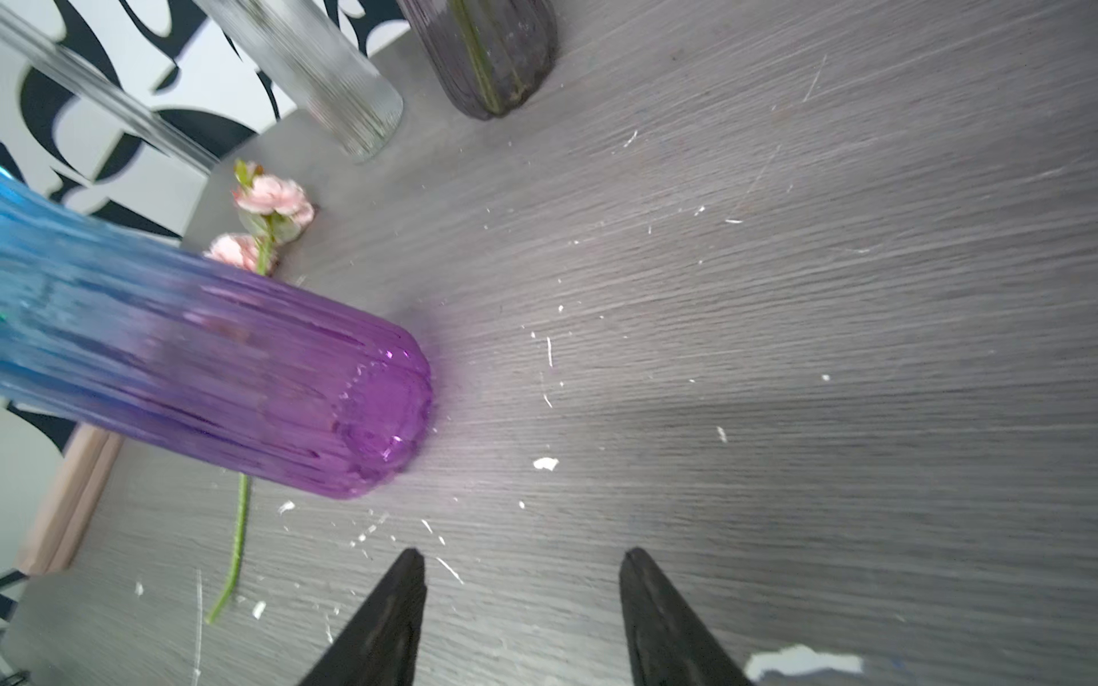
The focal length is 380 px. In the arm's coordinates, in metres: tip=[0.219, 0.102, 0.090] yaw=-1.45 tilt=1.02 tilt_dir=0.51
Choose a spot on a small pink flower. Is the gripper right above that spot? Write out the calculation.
Small pink flower: at (272, 194)
Going straight down, the gripper lands at: (630, 554)
Gap right in the image: about -0.317 m
Gap up in the image: about 0.303 m
Image right, in the arm's axes = (cos(yaw), sin(yaw)) = (cos(-1.45), sin(-1.45)) = (0.121, -0.993)
Image up, in the arm's axes = (-sin(yaw), cos(yaw)) = (0.993, 0.121)
Move = gap right * image right + gap up * image up = -0.317 * (0.121, -0.993) + 0.303 * (0.993, 0.121) = (0.263, 0.351) m
New position = tip + move = (0.219, 0.102) + (0.263, 0.351) = (0.482, 0.453) m
Length of the move = sqrt(0.263^2 + 0.351^2) = 0.439 m
Lined up (within 0.02 m)? 0.439 >= 0.02, so no
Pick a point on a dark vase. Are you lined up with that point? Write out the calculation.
Dark vase: at (489, 41)
Going straight down, the gripper lands at: (630, 554)
Gap right in the image: about -0.043 m
Gap up in the image: about 0.284 m
Image right, in the arm's axes = (cos(yaw), sin(yaw)) = (cos(-1.45), sin(-1.45)) = (0.121, -0.993)
Image up, in the arm's axes = (-sin(yaw), cos(yaw)) = (0.993, 0.121)
Move = gap right * image right + gap up * image up = -0.043 * (0.121, -0.993) + 0.284 * (0.993, 0.121) = (0.277, 0.077) m
New position = tip + move = (0.219, 0.102) + (0.277, 0.077) = (0.496, 0.179) m
Length of the move = sqrt(0.277^2 + 0.077^2) = 0.288 m
Lined up (within 0.02 m)? 0.288 >= 0.02, so no
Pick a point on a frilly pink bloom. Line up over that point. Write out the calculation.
Frilly pink bloom: at (234, 248)
Going straight down, the gripper lands at: (630, 554)
Gap right in the image: about -0.365 m
Gap up in the image: about 0.259 m
Image right, in the arm's axes = (cos(yaw), sin(yaw)) = (cos(-1.45), sin(-1.45)) = (0.121, -0.993)
Image up, in the arm's axes = (-sin(yaw), cos(yaw)) = (0.993, 0.121)
Move = gap right * image right + gap up * image up = -0.365 * (0.121, -0.993) + 0.259 * (0.993, 0.121) = (0.213, 0.394) m
New position = tip + move = (0.219, 0.102) + (0.213, 0.394) = (0.432, 0.496) m
Length of the move = sqrt(0.213^2 + 0.394^2) = 0.448 m
Already lined up (within 0.02 m)? 0.448 >= 0.02, so no
